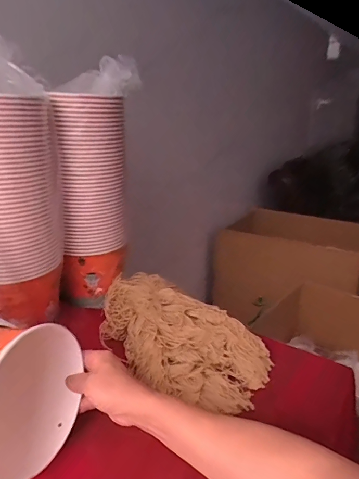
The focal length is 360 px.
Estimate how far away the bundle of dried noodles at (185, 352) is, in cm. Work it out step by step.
Edges: (104, 301), (265, 386)
True size ≈ 31.3 cm
Apparent size = √((265 − 104)² + (386 − 301)²) = 182 px
Depth = focal length × true size / apparent size = 360 × 31.3 / 182 = 61.9 cm
